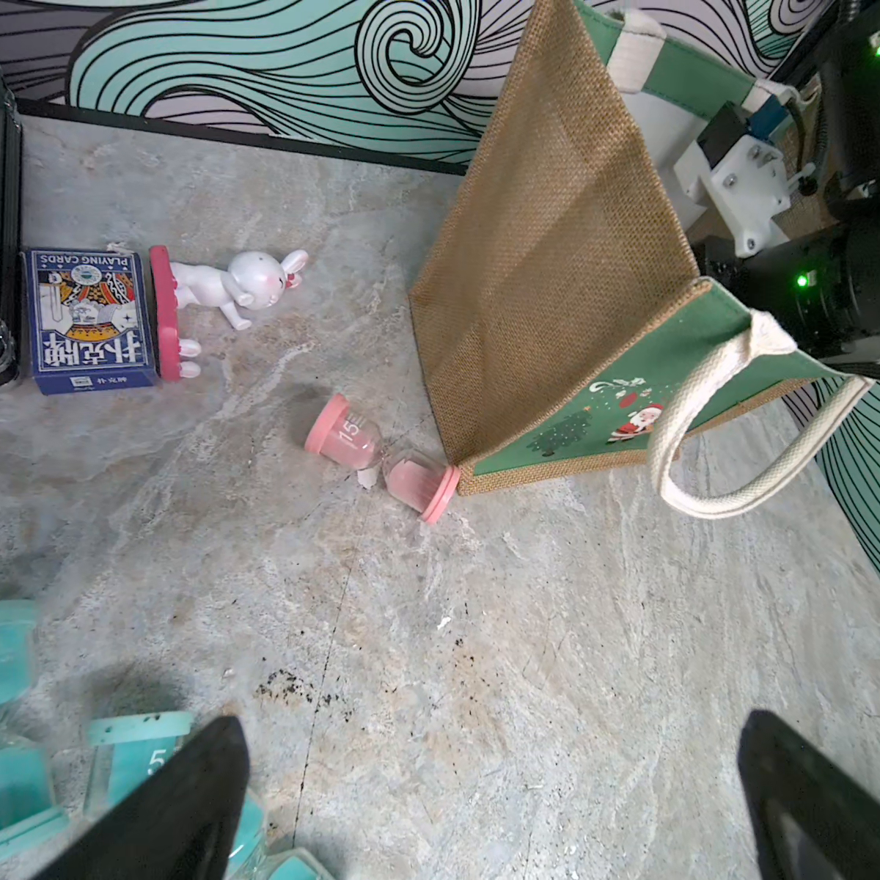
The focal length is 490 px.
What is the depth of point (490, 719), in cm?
33.2
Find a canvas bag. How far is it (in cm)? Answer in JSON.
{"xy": [577, 334], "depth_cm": 26.5}
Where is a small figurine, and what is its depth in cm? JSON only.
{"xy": [249, 285], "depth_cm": 34.5}
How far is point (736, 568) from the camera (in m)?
0.49
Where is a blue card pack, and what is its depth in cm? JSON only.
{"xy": [88, 303], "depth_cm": 30.8}
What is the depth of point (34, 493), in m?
0.28
